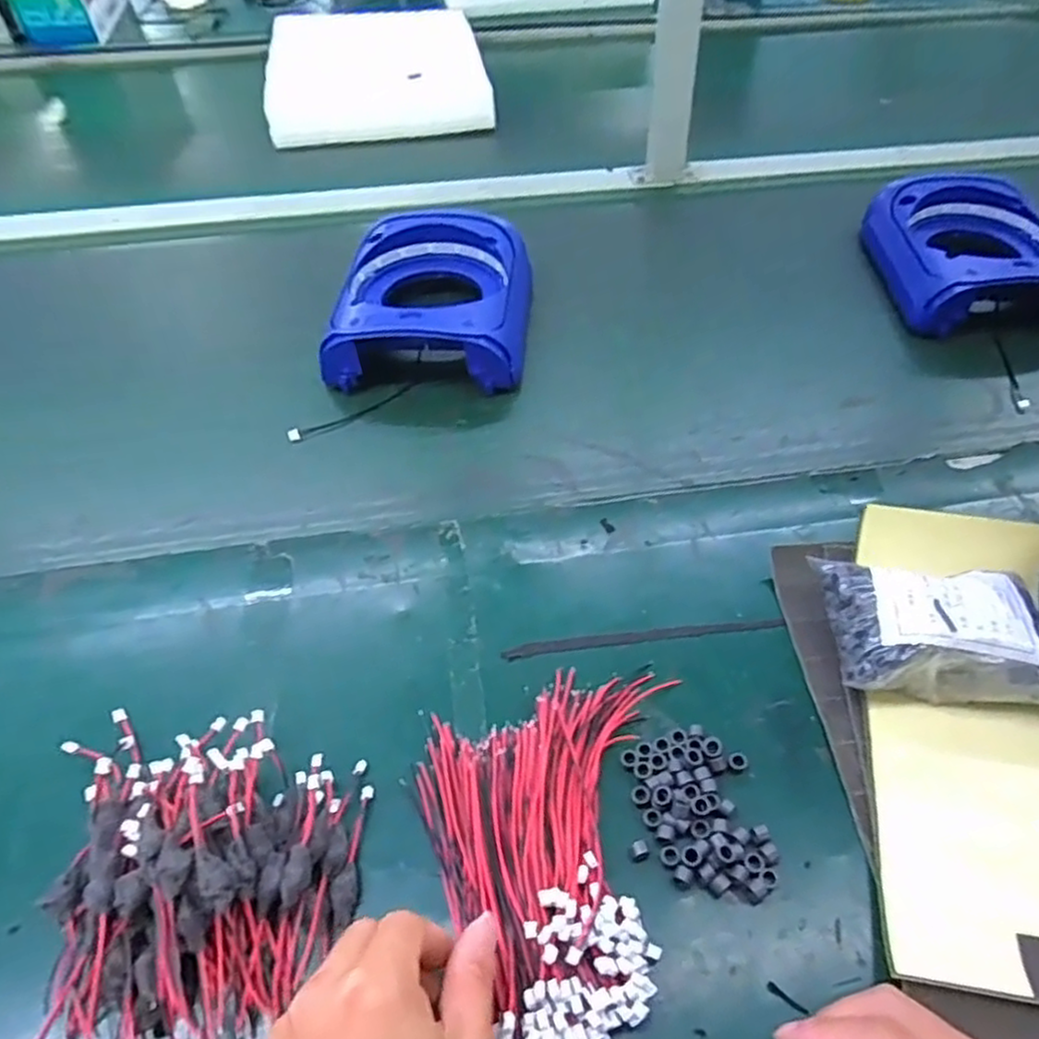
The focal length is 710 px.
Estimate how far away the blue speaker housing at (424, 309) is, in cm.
67.4
